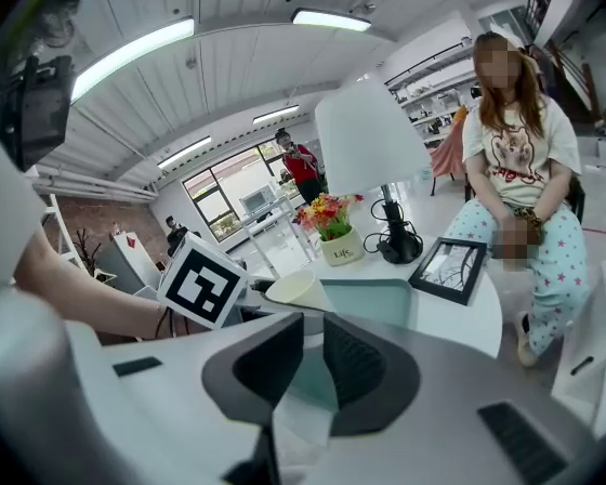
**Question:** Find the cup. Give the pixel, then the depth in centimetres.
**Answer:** (293,289), 22.6 cm

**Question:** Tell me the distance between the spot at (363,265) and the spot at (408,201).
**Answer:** 211.4 cm

